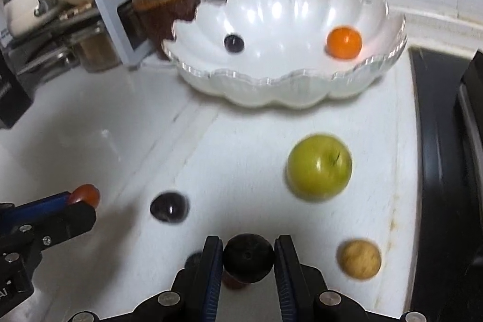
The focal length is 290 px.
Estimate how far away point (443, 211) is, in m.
0.182
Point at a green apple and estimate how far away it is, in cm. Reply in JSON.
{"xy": [319, 168], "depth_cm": 19.0}
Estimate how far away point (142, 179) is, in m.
0.266
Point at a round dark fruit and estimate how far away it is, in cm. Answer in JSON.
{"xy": [249, 256], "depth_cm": 11.8}
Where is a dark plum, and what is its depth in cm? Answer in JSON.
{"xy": [169, 206], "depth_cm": 21.4}
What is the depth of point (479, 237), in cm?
16.0
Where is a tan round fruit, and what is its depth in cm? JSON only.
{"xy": [358, 259], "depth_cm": 16.0}
